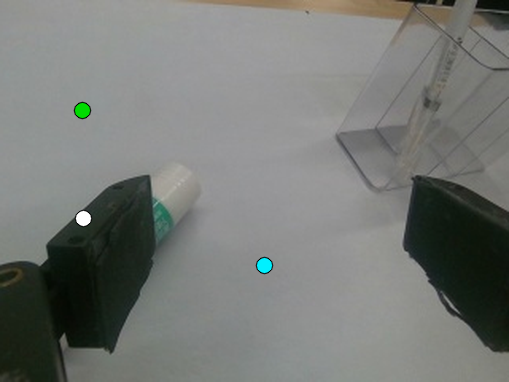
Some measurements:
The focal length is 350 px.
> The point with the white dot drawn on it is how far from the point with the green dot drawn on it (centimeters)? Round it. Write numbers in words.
seventeen centimetres
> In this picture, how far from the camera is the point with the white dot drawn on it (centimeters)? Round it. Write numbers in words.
seven centimetres
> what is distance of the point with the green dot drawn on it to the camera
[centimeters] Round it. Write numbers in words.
twenty-two centimetres
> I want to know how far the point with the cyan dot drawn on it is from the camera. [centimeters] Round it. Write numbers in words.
nineteen centimetres
